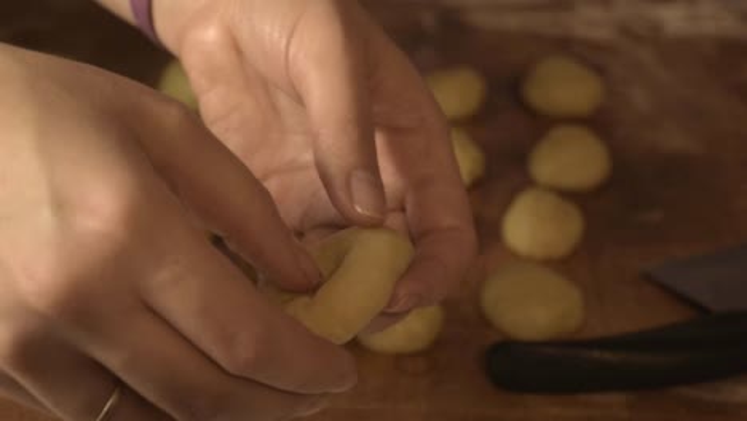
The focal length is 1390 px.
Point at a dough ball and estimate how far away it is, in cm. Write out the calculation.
Location: (532, 302)
Edges: (481, 291), (583, 314)
Size in pixels = √((583 - 481)² + (314 - 291)²) = 105 px
Physical size ≈ 3.4 cm
Distance = focal length · physical size / size in pixels = 1390 · 3.4 / 105 = 45.0 cm
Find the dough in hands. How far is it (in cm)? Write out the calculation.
Location: (351, 281)
Edges: (308, 327), (398, 233)
Size in pixels = √((398 - 308)² + (327 - 233)²) = 130 px
Physical size ≈ 3.4 cm
Distance = focal length · physical size / size in pixels = 1390 · 3.4 / 130 = 36.4 cm
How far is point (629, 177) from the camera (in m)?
0.516
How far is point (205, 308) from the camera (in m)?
0.306
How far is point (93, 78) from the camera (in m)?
0.315
